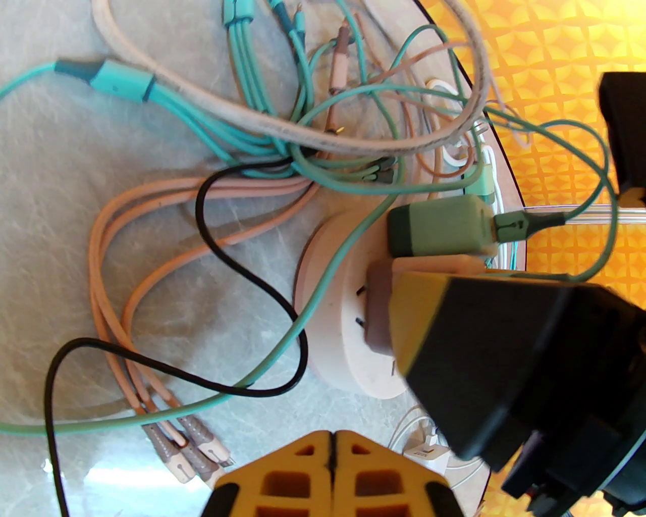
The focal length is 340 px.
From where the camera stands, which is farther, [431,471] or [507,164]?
[507,164]

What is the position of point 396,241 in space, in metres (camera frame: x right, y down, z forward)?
(0.034, -0.014, 0.154)

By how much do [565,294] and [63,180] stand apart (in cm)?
14.9

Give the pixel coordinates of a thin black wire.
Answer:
(199,212)

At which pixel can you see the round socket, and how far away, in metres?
(338, 316), 0.138 metres

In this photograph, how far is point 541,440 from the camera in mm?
68

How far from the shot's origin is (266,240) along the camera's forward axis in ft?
0.47

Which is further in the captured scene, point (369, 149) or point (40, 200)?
point (369, 149)

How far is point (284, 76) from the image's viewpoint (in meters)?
0.15

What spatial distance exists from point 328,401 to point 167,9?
0.694 feet

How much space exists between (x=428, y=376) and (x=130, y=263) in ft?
0.34

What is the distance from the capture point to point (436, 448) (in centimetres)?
24.3

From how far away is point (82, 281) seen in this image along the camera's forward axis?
0.09m

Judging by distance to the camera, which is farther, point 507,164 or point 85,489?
point 507,164

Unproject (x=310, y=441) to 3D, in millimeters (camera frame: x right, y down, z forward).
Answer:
(-3, 44, 79)

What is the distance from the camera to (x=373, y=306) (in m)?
0.14

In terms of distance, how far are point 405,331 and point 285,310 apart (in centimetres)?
5.5

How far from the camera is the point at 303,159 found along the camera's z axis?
0.14 meters

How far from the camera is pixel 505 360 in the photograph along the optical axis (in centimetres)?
7.7
